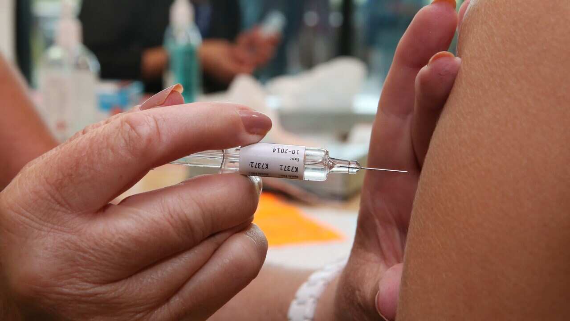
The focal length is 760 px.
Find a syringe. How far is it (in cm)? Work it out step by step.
Position in the image: (276, 162)
Opposite edges: (173, 162), (406, 172)
Size in the image = sqrt((406 - 173)^2 + (172 - 162)^2) = 233 px
Physical size ≈ 7.8 cm
Depth = focal length * physical size / size in the image = 760 * 7.8 / 233 = 25.4 cm
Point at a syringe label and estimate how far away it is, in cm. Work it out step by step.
Position in the image: (273, 161)
Opposite edges: (239, 158), (304, 163)
Size in the image = sqrt((304 - 239)^2 + (163 - 158)^2) = 65 px
Physical size ≈ 2.1 cm
Depth = focal length * physical size / size in the image = 760 * 2.1 / 65 = 24.6 cm
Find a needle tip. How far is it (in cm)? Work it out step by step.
Position in the image: (384, 170)
Opposite edges: (362, 168), (408, 172)
Size in the image = sqrt((408 - 362)^2 + (172 - 168)^2) = 46 px
Physical size ≈ 1.7 cm
Depth = focal length * physical size / size in the image = 760 * 1.7 / 46 = 28.1 cm
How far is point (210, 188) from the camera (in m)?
0.235
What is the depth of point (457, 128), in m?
0.223
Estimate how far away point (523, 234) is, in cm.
20.5
